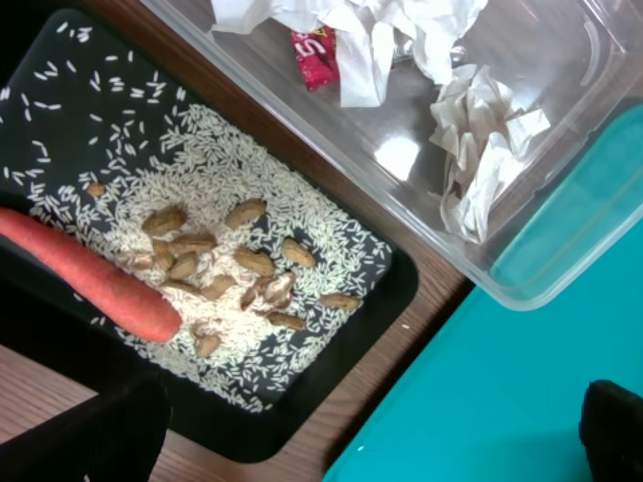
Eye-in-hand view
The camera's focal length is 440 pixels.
distance gripper fingertips→the carrot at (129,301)?
=> Around 9.1 inches.
Along the approach direction, how far is the black tray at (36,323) past the fingertips?
=> Around 5.9 inches.
From fingertips to the red wrapper, what's the distance?
=> Around 7.5 inches.
